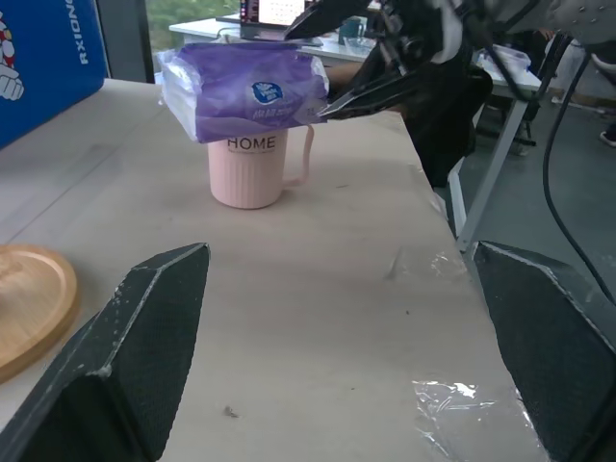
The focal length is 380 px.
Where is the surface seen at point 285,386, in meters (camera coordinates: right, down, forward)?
(-0.014, 0.089, 0.217)

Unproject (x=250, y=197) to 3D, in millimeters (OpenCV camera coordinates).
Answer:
(-55, -33, 358)

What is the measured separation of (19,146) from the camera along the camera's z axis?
0.43m

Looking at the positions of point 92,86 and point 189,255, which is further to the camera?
point 92,86

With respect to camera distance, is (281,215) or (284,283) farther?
(281,215)

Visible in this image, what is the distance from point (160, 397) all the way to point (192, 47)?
25.8 cm

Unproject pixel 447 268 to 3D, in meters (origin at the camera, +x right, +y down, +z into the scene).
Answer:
(0.116, 0.030, 0.317)

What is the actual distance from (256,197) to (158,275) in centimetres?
29.3

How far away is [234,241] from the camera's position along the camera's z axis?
1.062 ft

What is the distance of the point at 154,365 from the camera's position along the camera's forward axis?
0.222 feet

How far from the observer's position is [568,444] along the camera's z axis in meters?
0.07

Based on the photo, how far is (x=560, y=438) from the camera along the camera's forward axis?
0.07 meters

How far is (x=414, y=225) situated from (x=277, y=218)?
0.13 meters

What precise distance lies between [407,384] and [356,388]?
0.103ft

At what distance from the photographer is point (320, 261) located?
31.3cm

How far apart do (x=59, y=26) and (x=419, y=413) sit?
58.4cm

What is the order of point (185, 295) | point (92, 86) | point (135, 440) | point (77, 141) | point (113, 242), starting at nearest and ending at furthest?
1. point (135, 440)
2. point (185, 295)
3. point (113, 242)
4. point (77, 141)
5. point (92, 86)

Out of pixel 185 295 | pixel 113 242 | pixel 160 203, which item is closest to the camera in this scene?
pixel 185 295

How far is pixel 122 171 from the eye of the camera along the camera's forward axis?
40.2 cm

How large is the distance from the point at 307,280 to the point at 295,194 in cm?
13.1

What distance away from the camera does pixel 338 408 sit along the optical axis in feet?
0.69

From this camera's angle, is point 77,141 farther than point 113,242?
Yes

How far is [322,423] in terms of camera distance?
0.20 m
